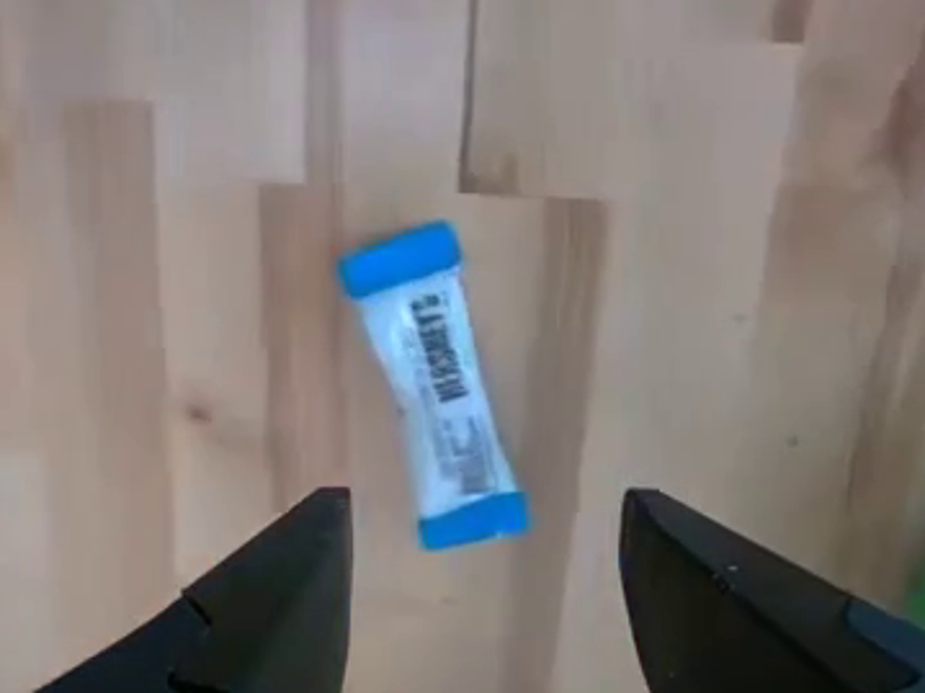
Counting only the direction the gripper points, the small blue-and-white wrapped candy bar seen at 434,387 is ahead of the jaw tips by 5.1 inches.
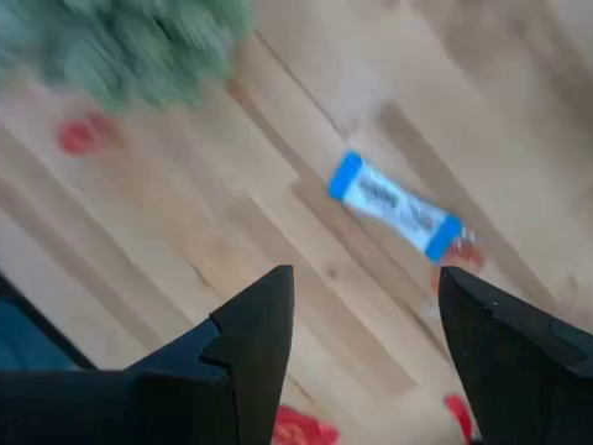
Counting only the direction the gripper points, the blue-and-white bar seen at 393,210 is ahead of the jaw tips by 6.6 inches.
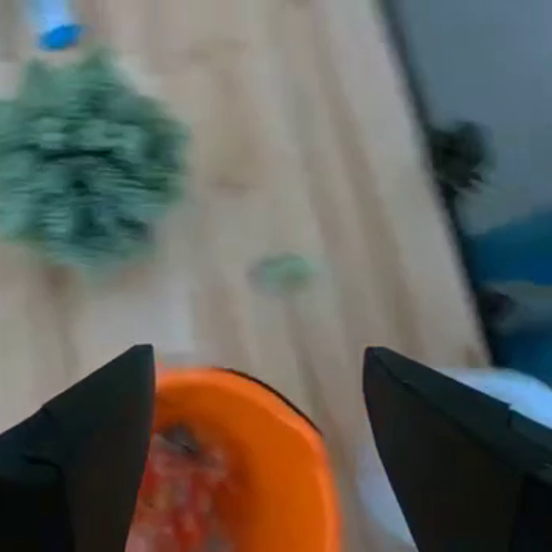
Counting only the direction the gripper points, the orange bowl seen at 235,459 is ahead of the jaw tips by 7.6 inches.
